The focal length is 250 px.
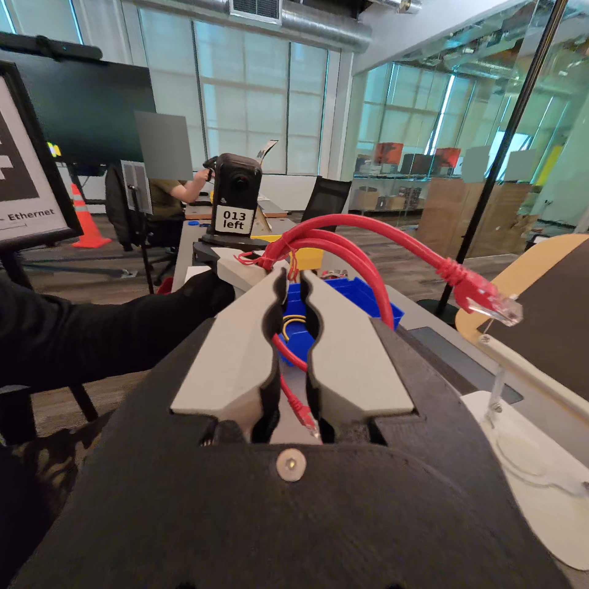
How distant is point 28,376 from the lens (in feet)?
1.092

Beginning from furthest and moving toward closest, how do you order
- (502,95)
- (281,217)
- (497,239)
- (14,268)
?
(502,95) → (497,239) → (281,217) → (14,268)

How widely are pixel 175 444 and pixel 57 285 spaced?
3.062m

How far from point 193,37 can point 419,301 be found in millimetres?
5043

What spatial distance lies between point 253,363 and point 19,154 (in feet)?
2.321

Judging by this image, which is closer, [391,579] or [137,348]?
[391,579]

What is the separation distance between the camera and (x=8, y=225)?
48.1cm

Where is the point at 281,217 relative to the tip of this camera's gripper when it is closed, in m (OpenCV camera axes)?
(-0.106, -0.599, 1.806)

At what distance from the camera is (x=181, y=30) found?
12.131 feet

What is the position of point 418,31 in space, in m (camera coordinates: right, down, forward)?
(1.554, -3.306, 3.102)

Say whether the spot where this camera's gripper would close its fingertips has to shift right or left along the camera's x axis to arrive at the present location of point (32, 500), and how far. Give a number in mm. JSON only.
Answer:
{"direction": "left", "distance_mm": 309}

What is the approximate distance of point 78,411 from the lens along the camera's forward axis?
1.189 m

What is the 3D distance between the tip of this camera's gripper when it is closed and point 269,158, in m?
5.466

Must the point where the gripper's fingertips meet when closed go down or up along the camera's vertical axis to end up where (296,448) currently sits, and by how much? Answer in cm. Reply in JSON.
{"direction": "down", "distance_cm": 4.7}

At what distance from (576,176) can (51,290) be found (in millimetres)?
6029

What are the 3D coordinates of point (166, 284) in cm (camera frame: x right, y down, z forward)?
(-93.9, -7.3, 180.8)

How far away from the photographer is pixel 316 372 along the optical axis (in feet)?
0.241

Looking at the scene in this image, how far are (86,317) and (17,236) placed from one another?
333 millimetres

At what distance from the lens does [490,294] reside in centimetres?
11.1

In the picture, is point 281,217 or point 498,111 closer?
point 281,217

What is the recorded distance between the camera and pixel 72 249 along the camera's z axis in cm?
303.1

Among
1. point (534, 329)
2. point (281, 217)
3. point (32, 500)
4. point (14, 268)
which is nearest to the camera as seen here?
point (32, 500)

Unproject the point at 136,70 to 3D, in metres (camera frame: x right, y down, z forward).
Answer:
(-1.714, -2.430, 2.683)

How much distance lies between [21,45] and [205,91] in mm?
2365

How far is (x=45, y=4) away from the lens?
3.152m

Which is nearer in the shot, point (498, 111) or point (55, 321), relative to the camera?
point (55, 321)

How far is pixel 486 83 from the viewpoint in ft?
15.050
